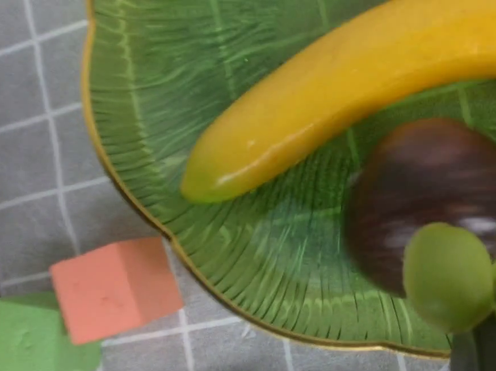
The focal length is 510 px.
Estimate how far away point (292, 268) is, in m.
0.218
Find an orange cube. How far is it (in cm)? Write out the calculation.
Position in the image: (115, 285)
Endpoints: (101, 247), (130, 329)
Span in the image = √((130 − 101)² + (329 − 247)²) = 87 px
Physical span ≈ 3.8 cm
Distance from the camera = focal length × physical span ÷ span in the image = 510 × 3.8 ÷ 87 = 22.3 cm
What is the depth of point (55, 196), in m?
0.276
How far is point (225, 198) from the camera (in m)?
0.215
